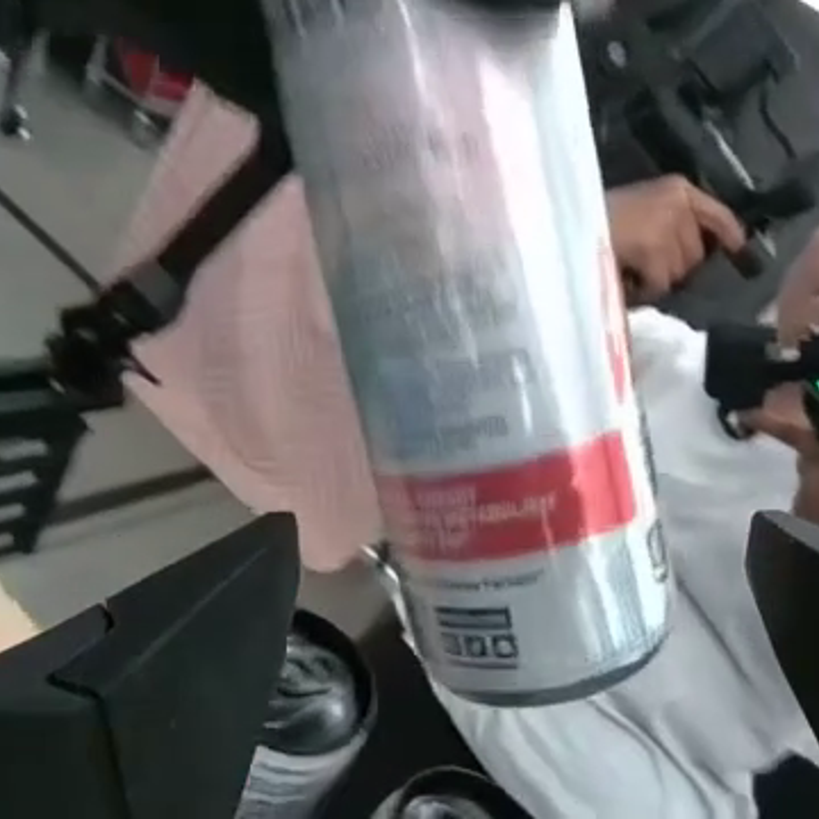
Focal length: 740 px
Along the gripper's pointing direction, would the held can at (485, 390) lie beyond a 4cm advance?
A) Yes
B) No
B
